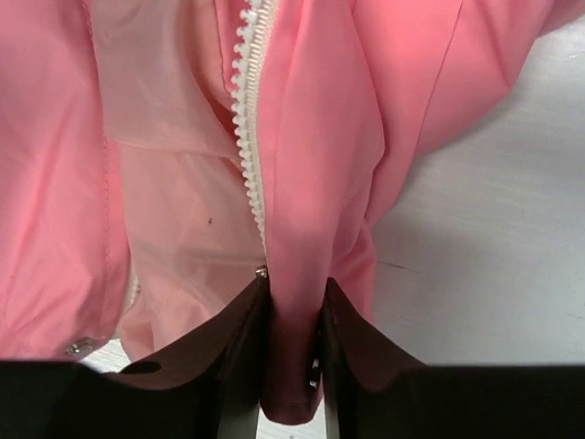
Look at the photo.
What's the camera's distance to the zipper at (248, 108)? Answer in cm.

11.7 cm or so.

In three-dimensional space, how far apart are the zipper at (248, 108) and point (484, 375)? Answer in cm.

The distance is about 9.7 cm.

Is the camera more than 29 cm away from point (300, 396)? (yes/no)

no

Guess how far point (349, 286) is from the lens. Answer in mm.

Somewhere near 148 mm.

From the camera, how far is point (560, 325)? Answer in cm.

16.0 cm from the camera.

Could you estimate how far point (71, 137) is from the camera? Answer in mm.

That's 162 mm.

